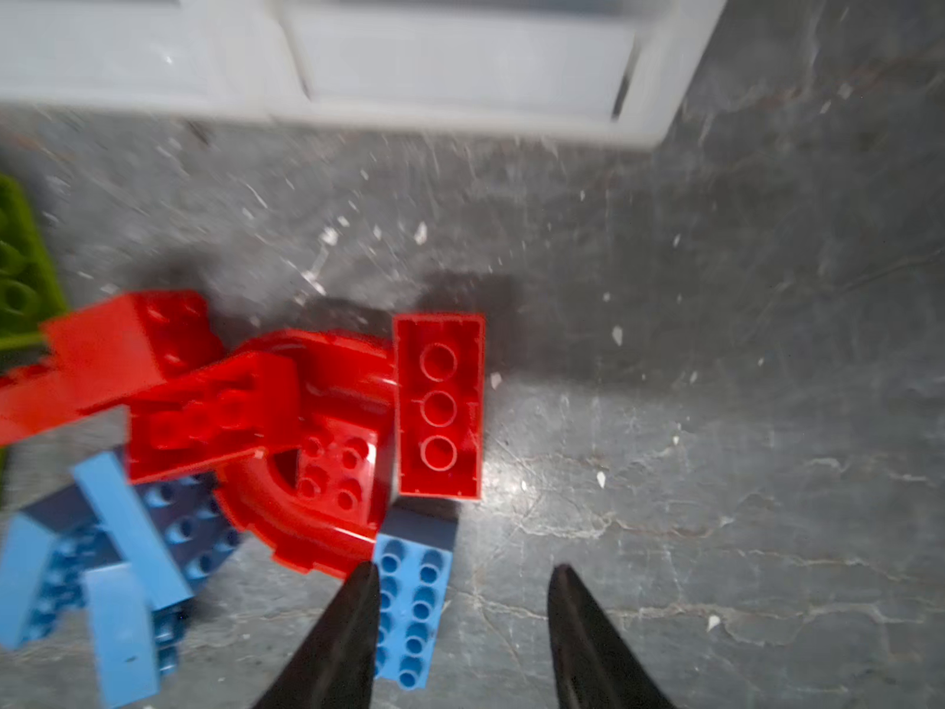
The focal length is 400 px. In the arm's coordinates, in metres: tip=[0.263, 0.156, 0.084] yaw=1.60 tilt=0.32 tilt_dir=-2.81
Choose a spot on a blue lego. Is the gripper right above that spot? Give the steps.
Blue lego: at (414, 540)
Spot straight below the gripper: (493, 454)
Offset right in the picture ≈ -0.031 m
Offset up in the picture ≈ -0.030 m
Picture right, in the arm's axes = (cos(yaw), sin(yaw)) = (cos(1.60), sin(1.60)) = (-0.029, 1.000)
Picture up, in the arm's axes = (-sin(yaw), cos(yaw)) = (-1.000, -0.029)
Move = offset right × picture right + offset up × picture up = -0.031 × (-0.029, 1.000) + (-0.030) × (-1.000, -0.029) = (0.031, -0.030) m
New position = tip + move = (0.263, 0.156) + (0.031, -0.030) = (0.294, 0.126) m
Length of the move = √(0.031² + (-0.030)²) = 0.043 m
Lined up (within 0.02 m)? 0.043 ≥ 0.02, so no
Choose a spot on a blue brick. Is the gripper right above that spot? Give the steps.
Blue brick: at (138, 633)
Spot straight below the gripper: (493, 454)
Offset right in the picture ≈ -0.149 m
Offset up in the picture ≈ -0.074 m
Picture right, in the arm's axes = (cos(yaw), sin(yaw)) = (cos(1.60), sin(1.60)) = (-0.029, 1.000)
Picture up, in the arm's axes = (-sin(yaw), cos(yaw)) = (-1.000, -0.029)
Move = offset right × picture right + offset up × picture up = -0.149 × (-0.029, 1.000) + (-0.074) × (-1.000, -0.029) = (0.078, -0.147) m
New position = tip + move = (0.263, 0.156) + (0.078, -0.147) = (0.341, 0.009) m
Length of the move = √(0.078² + (-0.147)²) = 0.166 m
Lined up (within 0.02 m)? 0.166 ≥ 0.02, so no
